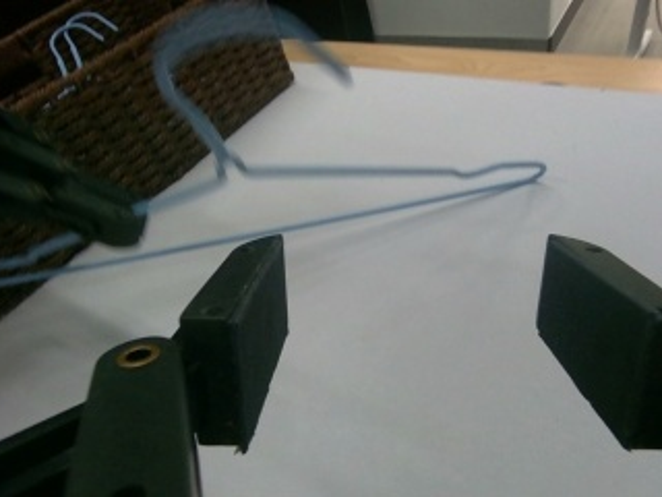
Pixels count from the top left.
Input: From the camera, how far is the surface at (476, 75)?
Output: roughly 46.7 centimeters
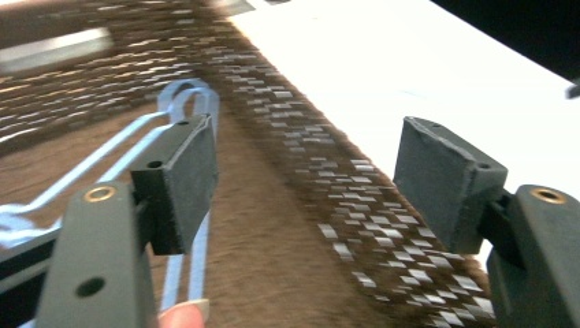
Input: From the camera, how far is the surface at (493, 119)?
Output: roughly 41.5 centimeters
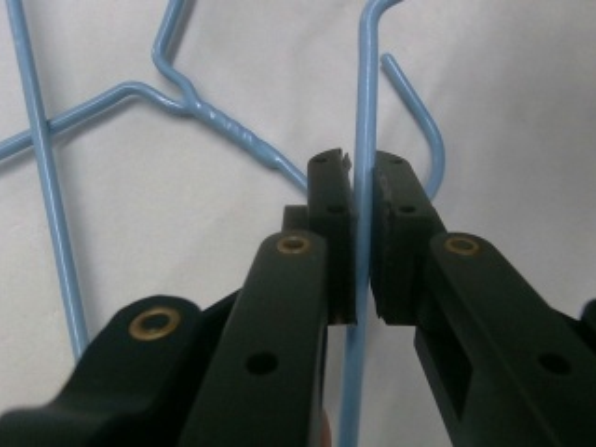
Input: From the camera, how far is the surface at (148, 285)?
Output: roughly 12.1 centimeters
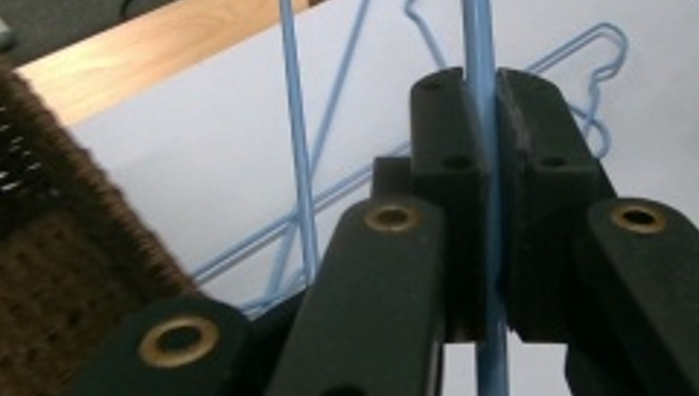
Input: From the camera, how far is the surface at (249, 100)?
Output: roughly 45.2 centimeters
